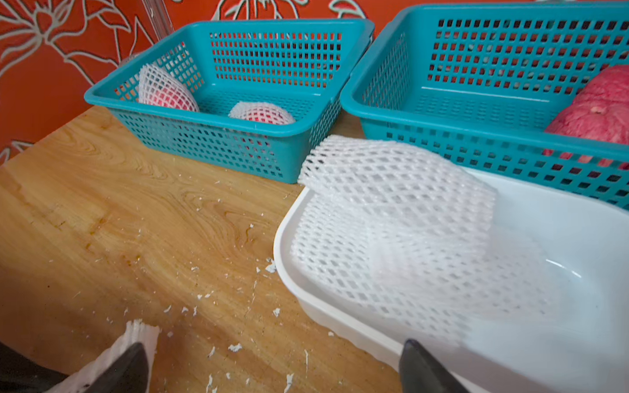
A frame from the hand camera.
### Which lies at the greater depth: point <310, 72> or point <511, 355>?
Point <310, 72>

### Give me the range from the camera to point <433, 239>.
~21.4 cm

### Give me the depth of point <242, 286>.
~28.9 cm

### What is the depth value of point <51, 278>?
~30.7 cm

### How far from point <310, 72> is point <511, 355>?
~41.7 cm

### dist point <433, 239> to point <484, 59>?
~33.5 cm

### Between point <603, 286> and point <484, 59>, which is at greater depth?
Point <484, 59>

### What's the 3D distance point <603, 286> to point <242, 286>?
~28.8 cm

